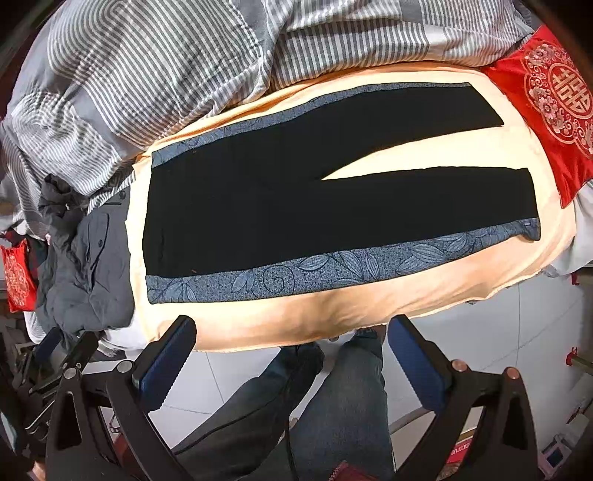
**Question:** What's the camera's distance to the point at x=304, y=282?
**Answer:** 0.359 m

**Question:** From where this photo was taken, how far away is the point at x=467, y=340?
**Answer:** 0.698 m

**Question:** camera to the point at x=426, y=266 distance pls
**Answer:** 0.314 m

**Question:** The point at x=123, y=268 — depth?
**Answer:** 0.453 m

